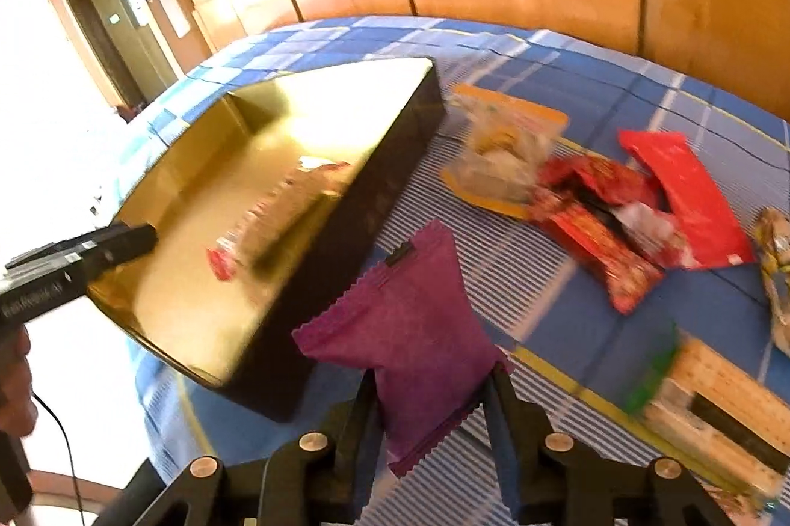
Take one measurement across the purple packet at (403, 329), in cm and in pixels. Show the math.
Actual span ≈ 5.1 cm
Opposite edges: (362, 276), (469, 412)
Apparent span = √((469 − 362)² + (412 − 276)²) = 173 px
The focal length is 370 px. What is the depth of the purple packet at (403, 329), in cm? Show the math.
Depth = focal length × actual span ÷ apparent span = 370 × 5.1 ÷ 173 = 10.9 cm
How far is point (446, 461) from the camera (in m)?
0.149
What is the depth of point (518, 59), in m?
0.335
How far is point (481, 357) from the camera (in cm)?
10.7
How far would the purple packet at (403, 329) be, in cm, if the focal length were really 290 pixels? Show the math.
Depth = focal length × actual span ÷ apparent span = 290 × 5.1 ÷ 173 = 8.5 cm
